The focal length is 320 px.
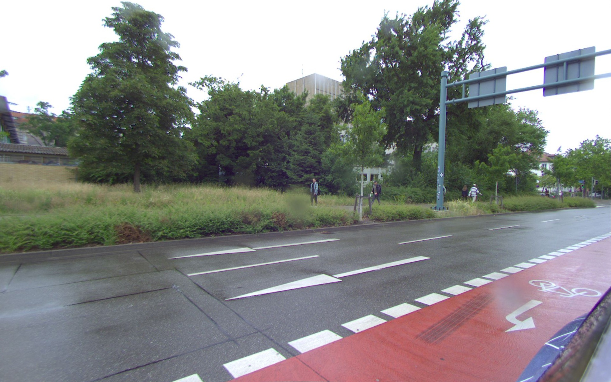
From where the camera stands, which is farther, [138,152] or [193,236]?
[138,152]

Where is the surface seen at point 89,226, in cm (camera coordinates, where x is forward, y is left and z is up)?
(742, 498, -87)

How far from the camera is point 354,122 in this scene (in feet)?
43.3

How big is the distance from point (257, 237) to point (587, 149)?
80956mm

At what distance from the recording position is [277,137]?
29.9 m

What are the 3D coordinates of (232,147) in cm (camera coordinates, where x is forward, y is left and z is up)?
(2605, 565, 317)

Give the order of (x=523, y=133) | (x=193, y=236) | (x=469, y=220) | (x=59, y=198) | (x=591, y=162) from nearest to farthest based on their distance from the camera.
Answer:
(x=193, y=236) → (x=59, y=198) → (x=469, y=220) → (x=523, y=133) → (x=591, y=162)

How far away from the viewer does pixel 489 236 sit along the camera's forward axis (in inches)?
405

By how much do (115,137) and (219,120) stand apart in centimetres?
1005

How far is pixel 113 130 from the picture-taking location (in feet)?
56.8

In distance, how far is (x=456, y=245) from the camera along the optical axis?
28.8 ft

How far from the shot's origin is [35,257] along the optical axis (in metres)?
6.58

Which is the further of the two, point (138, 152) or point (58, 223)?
point (138, 152)

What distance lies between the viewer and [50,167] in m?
23.8

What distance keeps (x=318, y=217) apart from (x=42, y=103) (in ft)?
298

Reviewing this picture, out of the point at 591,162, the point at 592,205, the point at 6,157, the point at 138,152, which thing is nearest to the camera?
the point at 138,152

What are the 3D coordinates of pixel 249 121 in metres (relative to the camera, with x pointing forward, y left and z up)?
(28.72, 4.67, 5.78)

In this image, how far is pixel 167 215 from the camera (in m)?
8.69

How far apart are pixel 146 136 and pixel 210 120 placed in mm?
9347

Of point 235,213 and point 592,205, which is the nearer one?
point 235,213

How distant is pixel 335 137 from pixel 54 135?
83965mm

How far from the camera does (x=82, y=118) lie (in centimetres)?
1711

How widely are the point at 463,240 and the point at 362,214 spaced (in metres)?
5.62
